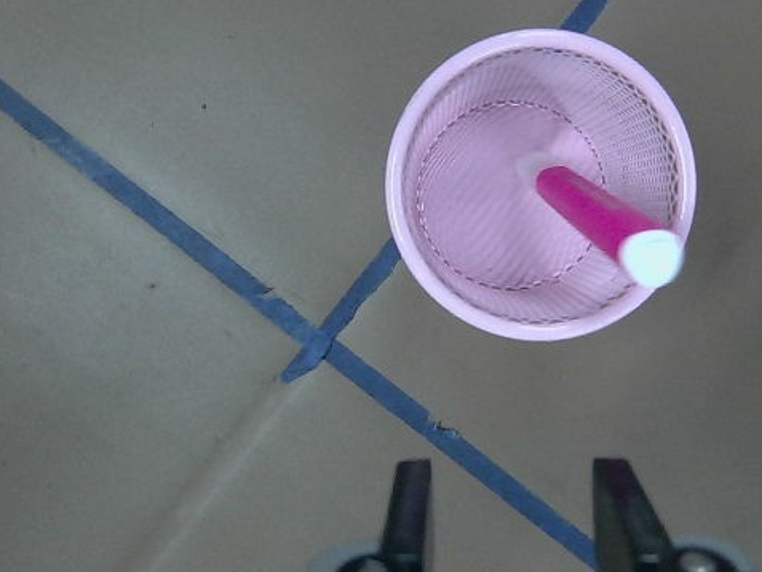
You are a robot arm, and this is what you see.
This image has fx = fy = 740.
To point the jaws dead-on at the pink pen @ (647, 248), how much should they move horizontally and vertically in the gripper's own frame? Answer in a sentence. Answer: For the TCP to aim directly at the pink pen @ (647, 248), the required in-plane correction is 3.6 centimeters right and 5.2 centimeters up.
How much does the wrist need to advance for the fingertips to be even with the pink pen @ (647, 248)? Answer in a sentence. Answer: Along where the gripper points, the separation between its tips and the pink pen @ (647, 248) is 3.2 centimeters.
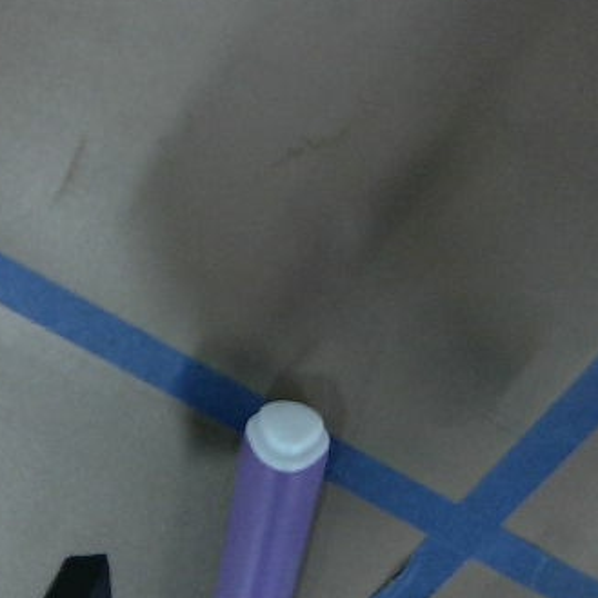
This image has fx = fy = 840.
To point the jaws dead-on at the purple pen @ (286, 440), how much should they move horizontally and vertically in the gripper's own frame? Answer in a sentence. Answer: For the TCP to aim directly at the purple pen @ (286, 440), the required in-plane correction is 1.4 centimeters left and 2.7 centimeters up.
